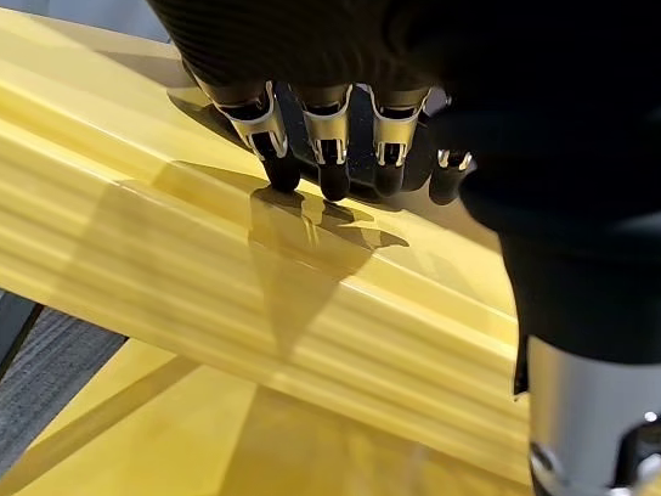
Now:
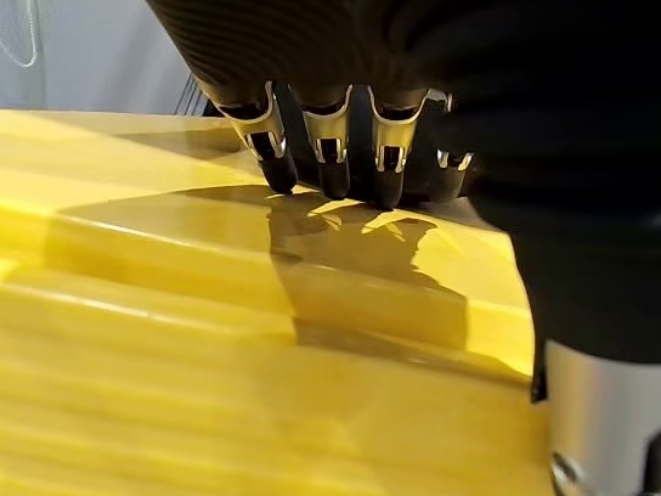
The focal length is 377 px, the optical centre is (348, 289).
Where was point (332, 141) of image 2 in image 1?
on the gripper
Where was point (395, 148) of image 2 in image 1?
on the gripper
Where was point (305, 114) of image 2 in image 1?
on the gripper
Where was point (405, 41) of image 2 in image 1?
on the gripper
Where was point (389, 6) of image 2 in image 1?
on the gripper
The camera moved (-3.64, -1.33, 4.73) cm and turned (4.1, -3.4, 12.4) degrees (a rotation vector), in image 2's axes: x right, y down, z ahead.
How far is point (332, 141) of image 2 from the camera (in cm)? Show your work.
Match in image 1: it moves with the camera, so can't triangulate
Depth ≈ 14.5 cm
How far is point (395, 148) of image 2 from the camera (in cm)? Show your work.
Match in image 1: it moves with the camera, so can't triangulate
Depth ≈ 14.7 cm
